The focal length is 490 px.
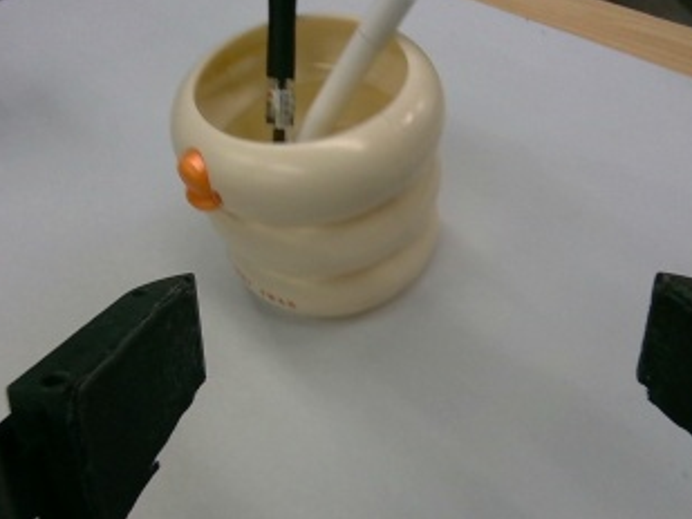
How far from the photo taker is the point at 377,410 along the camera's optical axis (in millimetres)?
200

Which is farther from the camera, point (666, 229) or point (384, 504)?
point (666, 229)

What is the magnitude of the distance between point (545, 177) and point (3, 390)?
28.7 centimetres

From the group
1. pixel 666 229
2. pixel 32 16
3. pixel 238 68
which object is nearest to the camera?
pixel 238 68

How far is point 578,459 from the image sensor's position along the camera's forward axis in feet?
0.59

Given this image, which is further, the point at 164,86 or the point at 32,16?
the point at 32,16

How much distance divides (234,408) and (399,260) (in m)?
0.09

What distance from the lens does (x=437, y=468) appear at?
184 mm

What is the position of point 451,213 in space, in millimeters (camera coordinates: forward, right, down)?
(257, 57, -24)

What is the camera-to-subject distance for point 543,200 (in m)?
0.26

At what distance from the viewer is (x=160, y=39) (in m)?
0.40

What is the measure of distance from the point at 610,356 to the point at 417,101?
136 mm

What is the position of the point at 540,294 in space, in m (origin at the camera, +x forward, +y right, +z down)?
(0.223, 0.092, 0.016)

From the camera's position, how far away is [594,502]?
171 mm

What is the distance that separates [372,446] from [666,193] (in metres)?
0.20

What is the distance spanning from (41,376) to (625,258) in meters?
0.24

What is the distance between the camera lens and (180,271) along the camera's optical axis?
0.837ft

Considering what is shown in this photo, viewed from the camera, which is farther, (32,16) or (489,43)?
(32,16)

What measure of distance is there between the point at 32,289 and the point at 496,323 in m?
0.23

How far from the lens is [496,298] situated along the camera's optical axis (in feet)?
0.73

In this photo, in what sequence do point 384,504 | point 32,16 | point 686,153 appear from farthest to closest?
point 32,16 > point 686,153 > point 384,504

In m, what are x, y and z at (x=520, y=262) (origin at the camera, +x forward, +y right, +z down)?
(0.234, 0.086, 0.002)

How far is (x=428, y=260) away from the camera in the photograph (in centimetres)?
24.1
